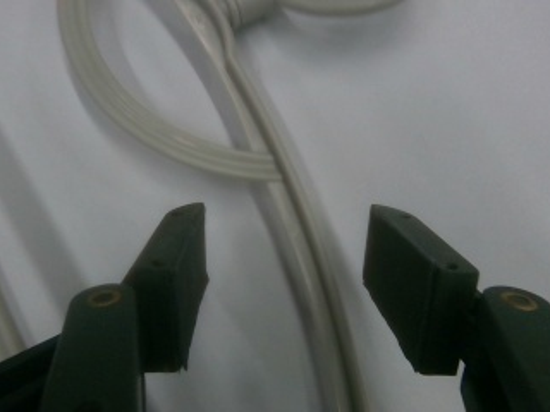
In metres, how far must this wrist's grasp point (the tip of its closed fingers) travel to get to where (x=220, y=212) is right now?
0.022

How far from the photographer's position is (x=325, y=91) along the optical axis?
13.8cm

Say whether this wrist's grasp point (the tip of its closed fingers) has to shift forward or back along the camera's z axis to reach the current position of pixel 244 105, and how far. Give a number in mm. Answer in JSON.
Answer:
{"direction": "forward", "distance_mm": 19}

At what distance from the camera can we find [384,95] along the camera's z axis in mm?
141

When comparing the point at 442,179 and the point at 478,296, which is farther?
the point at 442,179

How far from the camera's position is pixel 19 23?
0.131 metres

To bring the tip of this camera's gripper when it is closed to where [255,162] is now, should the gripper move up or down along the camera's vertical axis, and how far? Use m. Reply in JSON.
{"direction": "up", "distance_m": 0.021}

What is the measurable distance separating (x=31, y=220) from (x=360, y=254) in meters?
0.106

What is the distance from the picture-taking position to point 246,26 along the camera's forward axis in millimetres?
140

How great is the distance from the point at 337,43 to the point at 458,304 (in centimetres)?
10.9

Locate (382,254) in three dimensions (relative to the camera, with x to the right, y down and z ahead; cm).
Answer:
(2.5, 1.2, 9.0)

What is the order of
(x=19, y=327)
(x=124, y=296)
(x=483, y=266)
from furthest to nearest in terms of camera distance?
(x=483, y=266), (x=19, y=327), (x=124, y=296)

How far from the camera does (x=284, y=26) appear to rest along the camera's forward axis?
143 mm

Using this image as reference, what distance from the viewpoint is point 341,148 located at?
13.3 centimetres

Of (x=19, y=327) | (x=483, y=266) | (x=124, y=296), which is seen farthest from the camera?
(x=483, y=266)

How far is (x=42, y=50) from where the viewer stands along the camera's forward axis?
5.09 inches

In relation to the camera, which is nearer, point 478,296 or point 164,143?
point 478,296

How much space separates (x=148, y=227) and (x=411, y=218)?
7.8 centimetres

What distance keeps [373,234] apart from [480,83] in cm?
9.3

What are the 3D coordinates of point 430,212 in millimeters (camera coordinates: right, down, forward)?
(53, 2, 131)

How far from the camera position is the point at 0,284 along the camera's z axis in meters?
0.108

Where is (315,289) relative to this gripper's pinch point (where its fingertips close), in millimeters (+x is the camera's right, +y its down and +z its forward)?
(11, 20, 6)

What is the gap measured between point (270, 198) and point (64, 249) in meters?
0.068

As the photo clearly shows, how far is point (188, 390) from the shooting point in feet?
0.352

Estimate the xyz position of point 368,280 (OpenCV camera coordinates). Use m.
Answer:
(0.025, 0.020, 0.102)

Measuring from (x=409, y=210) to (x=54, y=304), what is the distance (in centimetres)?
11.8
